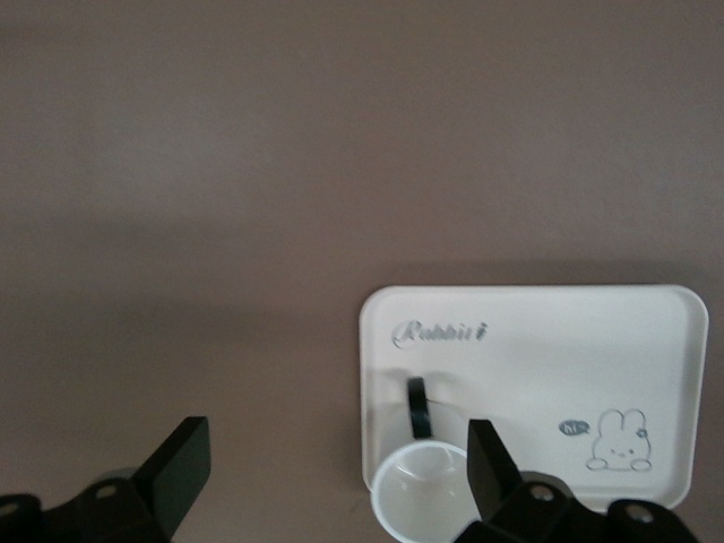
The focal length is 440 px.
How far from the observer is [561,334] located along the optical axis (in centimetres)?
40.1

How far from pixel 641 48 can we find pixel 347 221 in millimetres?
286

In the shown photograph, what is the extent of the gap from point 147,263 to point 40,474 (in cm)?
26.6

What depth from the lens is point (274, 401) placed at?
0.433 m

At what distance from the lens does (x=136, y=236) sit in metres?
0.416

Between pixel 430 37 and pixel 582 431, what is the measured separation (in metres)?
0.385

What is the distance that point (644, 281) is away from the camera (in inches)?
15.40

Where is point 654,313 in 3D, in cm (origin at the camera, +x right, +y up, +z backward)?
(26.1, -3.4, -39.3)

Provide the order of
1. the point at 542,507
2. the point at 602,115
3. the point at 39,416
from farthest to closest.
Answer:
the point at 39,416
the point at 602,115
the point at 542,507

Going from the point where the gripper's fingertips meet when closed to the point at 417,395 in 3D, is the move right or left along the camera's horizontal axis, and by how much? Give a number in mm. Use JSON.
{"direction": "right", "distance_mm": 57}

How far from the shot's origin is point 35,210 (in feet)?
1.376

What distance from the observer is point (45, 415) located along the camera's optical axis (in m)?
0.452

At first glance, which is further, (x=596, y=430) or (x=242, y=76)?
(x=596, y=430)

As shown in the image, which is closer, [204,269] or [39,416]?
[204,269]

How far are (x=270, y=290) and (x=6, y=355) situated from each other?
11.34 inches

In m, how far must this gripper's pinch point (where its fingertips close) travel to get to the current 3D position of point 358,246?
0.256

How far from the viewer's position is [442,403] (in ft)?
1.377

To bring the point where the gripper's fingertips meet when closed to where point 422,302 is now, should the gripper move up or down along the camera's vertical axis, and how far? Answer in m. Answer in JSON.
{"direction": "up", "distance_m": 0.038}

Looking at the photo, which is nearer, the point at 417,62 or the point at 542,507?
the point at 542,507

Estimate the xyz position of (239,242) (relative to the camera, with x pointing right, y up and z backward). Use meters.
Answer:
(-0.118, 0.031, -0.411)

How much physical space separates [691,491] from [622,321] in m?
0.185

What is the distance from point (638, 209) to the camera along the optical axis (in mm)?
382

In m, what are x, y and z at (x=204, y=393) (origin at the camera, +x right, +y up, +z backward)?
(-0.161, -0.117, -0.436)

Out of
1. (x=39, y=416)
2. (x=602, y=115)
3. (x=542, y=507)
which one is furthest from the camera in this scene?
(x=39, y=416)

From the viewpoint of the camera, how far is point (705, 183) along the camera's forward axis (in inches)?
14.76

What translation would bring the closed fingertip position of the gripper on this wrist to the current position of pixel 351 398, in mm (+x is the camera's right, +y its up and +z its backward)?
(-4, -57, -263)

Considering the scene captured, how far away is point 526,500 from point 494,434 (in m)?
0.031
